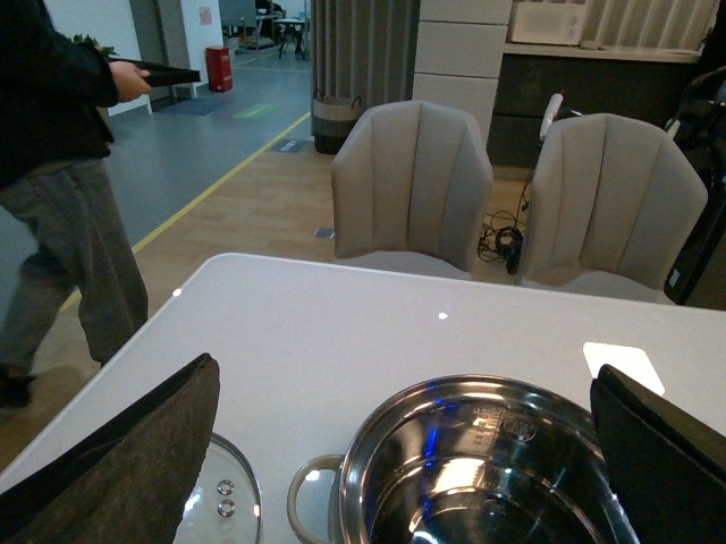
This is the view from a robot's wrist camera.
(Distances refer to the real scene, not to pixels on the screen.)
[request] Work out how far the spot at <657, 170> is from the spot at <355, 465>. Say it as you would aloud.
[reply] one hundred thirty-seven centimetres
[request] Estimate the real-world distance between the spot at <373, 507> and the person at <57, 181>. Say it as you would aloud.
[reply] one hundred thirteen centimetres
